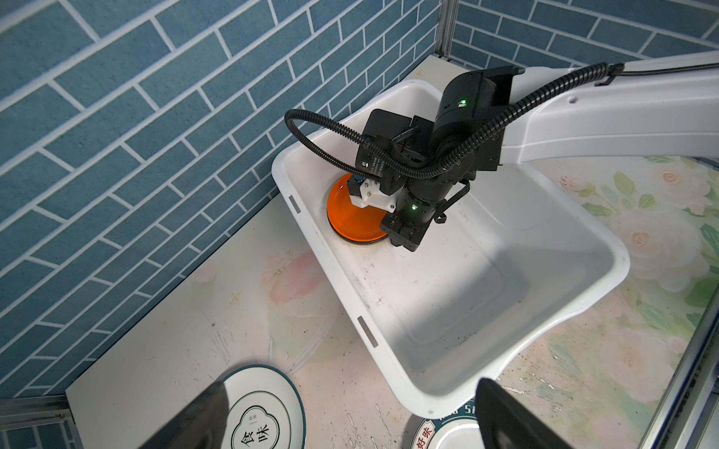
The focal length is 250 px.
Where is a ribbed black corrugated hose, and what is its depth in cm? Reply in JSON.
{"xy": [590, 73], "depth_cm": 18.6}
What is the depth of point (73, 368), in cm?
47.3
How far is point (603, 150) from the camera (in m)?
0.191
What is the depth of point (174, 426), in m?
0.071
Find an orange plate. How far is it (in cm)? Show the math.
Pixel: (355, 222)
Endpoints: (331, 189), (378, 240)
Span in pixels = sqrt((378 - 331)^2 + (240 - 189)^2) = 69 px
True span ≈ 13.4 cm
Distance = focal length * true span / span in pixels = 250 * 13.4 / 69 = 48.6 cm
